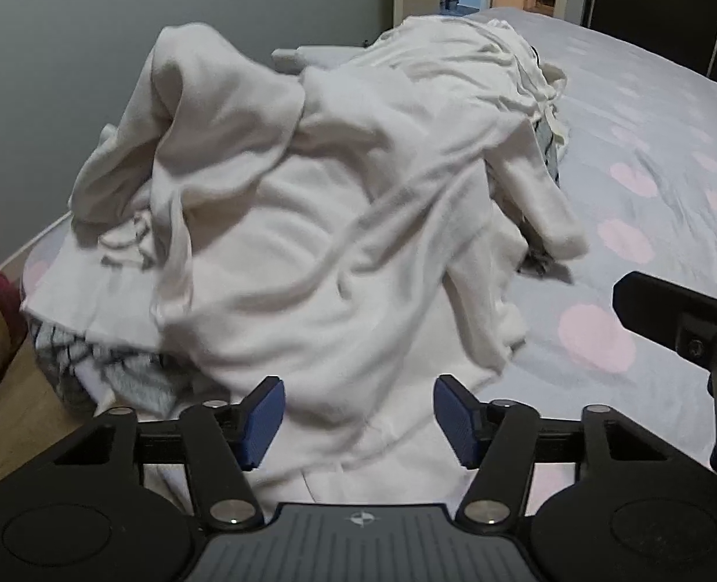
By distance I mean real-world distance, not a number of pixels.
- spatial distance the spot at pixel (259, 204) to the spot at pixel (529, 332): 22.3 cm.
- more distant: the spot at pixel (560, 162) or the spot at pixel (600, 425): The spot at pixel (560, 162).
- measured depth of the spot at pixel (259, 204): 29.2 cm.
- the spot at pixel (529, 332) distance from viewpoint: 31.7 cm.
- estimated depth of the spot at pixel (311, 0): 151.6 cm.
